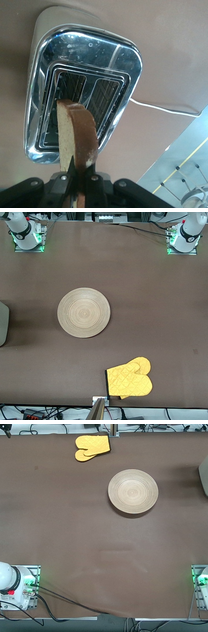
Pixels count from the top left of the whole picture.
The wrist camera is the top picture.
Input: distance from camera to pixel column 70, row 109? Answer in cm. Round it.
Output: 15 centimetres
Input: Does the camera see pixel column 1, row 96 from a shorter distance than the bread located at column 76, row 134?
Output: no
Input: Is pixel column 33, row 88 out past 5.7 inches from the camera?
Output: yes
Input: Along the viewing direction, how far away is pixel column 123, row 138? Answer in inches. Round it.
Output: 25 inches
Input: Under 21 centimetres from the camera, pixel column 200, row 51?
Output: no
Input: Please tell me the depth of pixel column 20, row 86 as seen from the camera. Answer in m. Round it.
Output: 0.39 metres
